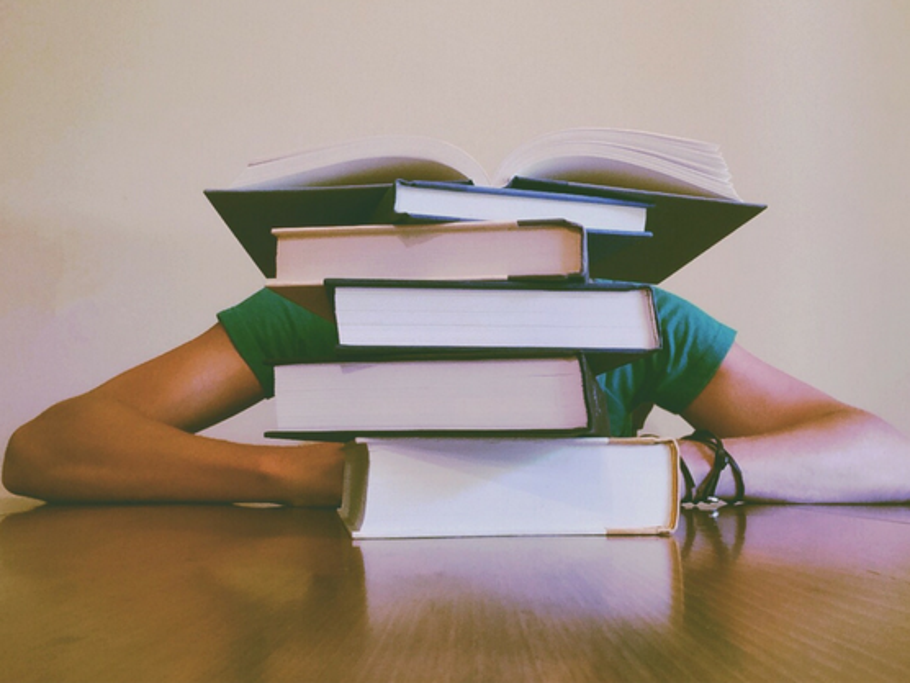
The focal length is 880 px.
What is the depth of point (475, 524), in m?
0.426
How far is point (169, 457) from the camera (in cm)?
65.1
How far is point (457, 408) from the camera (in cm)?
43.2
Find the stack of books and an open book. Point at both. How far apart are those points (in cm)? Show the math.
Stack of books: pixel (482, 321), depth: about 43.3 cm
Open book: pixel (522, 162), depth: about 45.3 cm
Offset across the image: about 8.5 cm
Depth offset = 45.3 - 43.3 = 2.0 cm
Total distance = sqrt(offset across the image^2 + depth offset^2) = sqrt(8.5^2 + 2.0^2) = 8.7 cm
